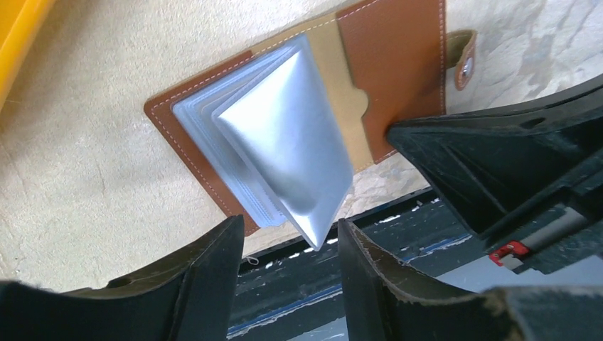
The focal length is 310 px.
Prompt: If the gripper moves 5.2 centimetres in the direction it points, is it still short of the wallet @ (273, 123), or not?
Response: No

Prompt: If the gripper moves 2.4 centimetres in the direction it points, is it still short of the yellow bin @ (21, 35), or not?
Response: No

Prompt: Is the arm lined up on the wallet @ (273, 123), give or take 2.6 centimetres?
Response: No

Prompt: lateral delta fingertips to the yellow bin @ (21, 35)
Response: 7.8 centimetres left

